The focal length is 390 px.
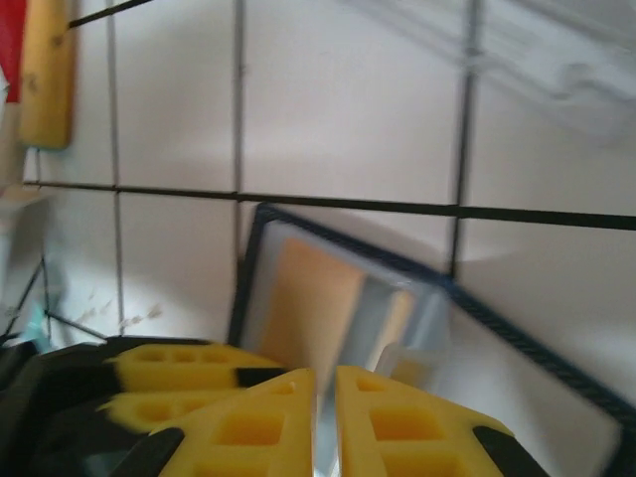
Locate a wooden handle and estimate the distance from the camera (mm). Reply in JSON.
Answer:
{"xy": [45, 75], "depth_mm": 229}

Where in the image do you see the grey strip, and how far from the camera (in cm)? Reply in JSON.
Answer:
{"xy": [326, 427], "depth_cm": 15.3}

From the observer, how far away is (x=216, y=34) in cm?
17.9

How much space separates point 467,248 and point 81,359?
0.443 ft

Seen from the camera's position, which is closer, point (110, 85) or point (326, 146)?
point (326, 146)

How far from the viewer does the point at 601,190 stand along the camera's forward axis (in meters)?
0.109

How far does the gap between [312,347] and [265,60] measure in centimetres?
12.1

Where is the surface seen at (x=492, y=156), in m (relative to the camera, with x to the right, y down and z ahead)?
(0.055, -0.027, 0.123)

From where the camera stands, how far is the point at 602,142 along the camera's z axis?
0.352 ft

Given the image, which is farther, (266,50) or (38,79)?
(38,79)

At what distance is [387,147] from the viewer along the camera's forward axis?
0.141 metres

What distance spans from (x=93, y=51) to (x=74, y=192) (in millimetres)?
91

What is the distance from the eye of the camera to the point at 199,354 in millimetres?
151

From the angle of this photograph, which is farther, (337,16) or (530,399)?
(337,16)

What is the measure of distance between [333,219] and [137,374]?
0.090 metres

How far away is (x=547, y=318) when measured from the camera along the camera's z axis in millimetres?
120

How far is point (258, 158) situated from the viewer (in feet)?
0.569

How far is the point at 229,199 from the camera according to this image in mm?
186

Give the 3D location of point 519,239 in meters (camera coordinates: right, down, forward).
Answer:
(0.063, -0.001, 0.121)
